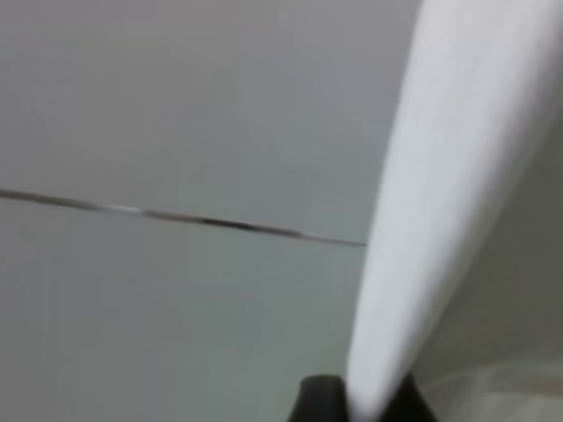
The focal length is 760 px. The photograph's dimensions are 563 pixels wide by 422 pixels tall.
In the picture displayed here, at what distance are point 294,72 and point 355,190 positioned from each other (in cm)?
10.7

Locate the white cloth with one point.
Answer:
[470, 131]

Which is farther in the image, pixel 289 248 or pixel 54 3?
pixel 289 248

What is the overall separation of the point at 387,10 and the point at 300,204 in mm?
151

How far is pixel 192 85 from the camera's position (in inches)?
19.64

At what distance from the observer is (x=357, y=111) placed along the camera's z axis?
53.1 cm

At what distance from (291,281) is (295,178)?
3.33 inches

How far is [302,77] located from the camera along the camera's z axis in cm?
51.2

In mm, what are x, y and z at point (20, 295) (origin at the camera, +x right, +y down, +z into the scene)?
(-172, 56, 517)

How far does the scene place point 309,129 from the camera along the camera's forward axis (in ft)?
1.747

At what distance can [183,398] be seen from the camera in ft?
1.890

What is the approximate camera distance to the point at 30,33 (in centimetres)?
46.3

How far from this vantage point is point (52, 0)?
458 mm

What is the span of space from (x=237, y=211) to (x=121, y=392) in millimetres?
156

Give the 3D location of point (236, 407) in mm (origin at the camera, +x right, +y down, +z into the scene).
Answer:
(-35, 152, 591)

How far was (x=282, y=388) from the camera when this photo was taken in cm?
60.1

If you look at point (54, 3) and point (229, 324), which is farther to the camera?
point (229, 324)
